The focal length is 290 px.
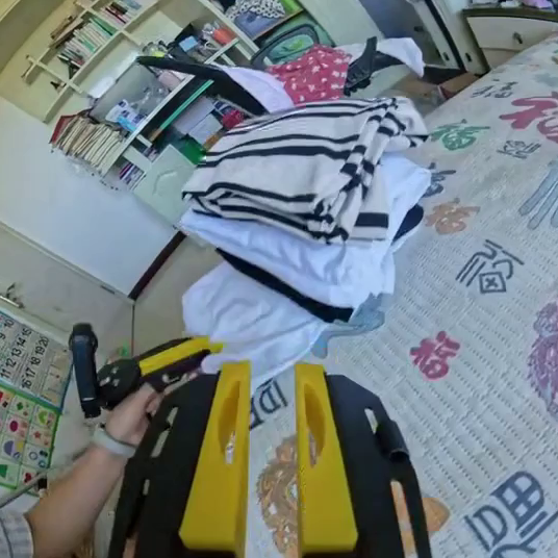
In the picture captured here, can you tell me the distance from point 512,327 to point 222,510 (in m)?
0.256

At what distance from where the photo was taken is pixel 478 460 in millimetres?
154

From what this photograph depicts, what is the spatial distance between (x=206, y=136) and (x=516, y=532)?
2.040 metres

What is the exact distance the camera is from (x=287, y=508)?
0.677 ft

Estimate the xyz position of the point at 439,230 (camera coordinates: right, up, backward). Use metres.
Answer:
(0.178, 0.064, -0.310)

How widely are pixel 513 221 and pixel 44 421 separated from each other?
59.02 inches

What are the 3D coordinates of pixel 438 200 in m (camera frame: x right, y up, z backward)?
(0.194, 0.108, -0.340)

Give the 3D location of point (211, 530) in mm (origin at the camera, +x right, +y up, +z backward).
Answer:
(-15, -53, -46)

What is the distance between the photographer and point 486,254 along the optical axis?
255mm

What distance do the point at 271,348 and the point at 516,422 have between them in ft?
0.772

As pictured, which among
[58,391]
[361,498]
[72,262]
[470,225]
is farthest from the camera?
[72,262]

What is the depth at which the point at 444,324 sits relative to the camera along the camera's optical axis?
9.51 inches

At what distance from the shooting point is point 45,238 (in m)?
1.799

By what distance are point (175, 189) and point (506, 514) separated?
1.878m

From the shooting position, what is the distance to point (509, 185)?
287mm

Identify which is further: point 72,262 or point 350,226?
point 72,262

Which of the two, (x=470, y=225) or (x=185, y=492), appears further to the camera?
(x=470, y=225)

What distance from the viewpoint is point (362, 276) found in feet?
0.820

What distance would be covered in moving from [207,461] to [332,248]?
204mm

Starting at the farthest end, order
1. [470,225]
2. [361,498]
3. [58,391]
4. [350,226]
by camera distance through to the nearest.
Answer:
[58,391]
[470,225]
[350,226]
[361,498]

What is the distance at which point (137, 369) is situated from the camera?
310 mm

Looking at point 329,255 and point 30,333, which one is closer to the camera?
point 329,255

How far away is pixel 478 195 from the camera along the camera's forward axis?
30.6cm
